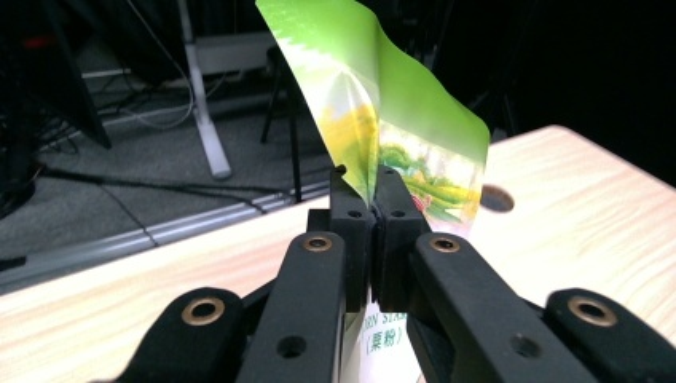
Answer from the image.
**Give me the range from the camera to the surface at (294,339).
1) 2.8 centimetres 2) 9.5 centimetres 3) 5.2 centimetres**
3

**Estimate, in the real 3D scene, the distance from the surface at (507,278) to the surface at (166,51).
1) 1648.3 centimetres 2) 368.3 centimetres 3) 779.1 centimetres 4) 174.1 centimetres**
4

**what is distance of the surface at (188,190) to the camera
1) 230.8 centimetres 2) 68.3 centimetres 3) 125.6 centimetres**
3

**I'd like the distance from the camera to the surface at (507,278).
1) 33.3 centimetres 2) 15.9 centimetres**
1

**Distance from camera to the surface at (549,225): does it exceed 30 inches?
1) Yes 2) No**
2

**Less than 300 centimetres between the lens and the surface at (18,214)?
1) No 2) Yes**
2

